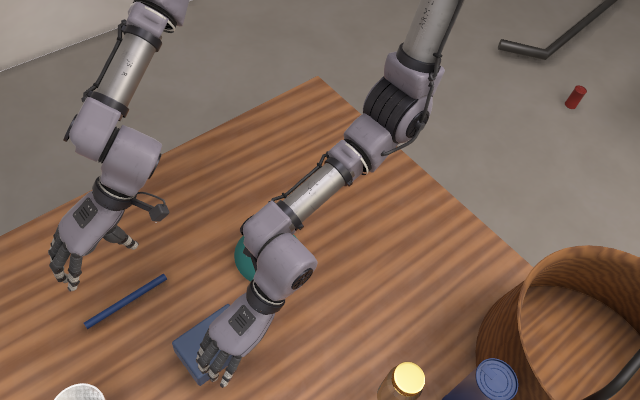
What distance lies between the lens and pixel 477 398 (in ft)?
2.973

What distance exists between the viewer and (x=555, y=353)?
1155 mm

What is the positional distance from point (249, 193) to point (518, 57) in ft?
7.372

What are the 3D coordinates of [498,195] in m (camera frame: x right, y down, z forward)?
(0.796, -0.020, 2.410)

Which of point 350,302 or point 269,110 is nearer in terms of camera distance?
point 350,302

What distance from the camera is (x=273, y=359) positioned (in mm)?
1085

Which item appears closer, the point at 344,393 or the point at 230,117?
the point at 344,393

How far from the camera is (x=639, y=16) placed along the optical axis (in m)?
3.369

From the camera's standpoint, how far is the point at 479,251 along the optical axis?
1290mm

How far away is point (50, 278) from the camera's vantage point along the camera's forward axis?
1.129 metres

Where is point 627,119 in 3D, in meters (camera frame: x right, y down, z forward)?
(1.594, -0.417, 2.801)

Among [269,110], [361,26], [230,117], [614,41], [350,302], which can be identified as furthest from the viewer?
[614,41]

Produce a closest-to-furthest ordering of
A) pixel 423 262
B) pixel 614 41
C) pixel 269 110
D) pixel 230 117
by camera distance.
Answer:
pixel 423 262 → pixel 269 110 → pixel 230 117 → pixel 614 41

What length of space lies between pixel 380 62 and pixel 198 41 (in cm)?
94.7

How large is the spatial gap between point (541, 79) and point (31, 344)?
2718 mm

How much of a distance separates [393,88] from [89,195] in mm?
510

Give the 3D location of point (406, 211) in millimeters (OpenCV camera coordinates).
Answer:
(213, 28, 1334)

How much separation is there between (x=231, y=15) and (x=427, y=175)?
6.339 ft

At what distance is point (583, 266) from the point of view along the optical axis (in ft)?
3.747

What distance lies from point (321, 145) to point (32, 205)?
133.0 centimetres

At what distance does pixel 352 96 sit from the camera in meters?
2.667

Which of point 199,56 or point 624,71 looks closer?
point 199,56

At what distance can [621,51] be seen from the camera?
10.290ft
